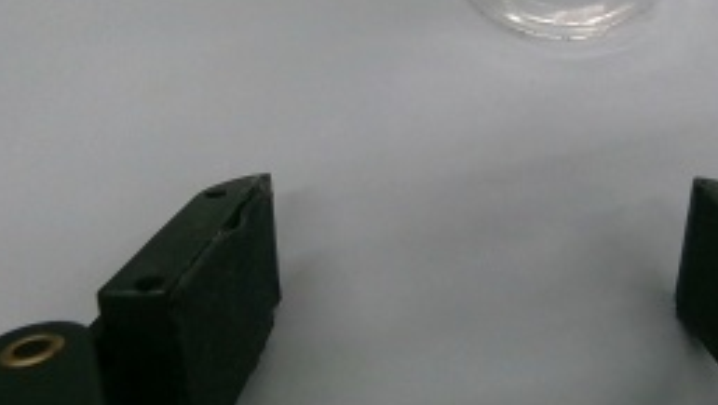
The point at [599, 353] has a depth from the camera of 9.9 centimetres.
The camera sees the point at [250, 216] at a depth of 8.2 centimetres.
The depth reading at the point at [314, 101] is 12.7 centimetres.
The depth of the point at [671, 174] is 11.2 centimetres.
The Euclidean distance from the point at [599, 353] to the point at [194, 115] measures 9.0 centimetres.
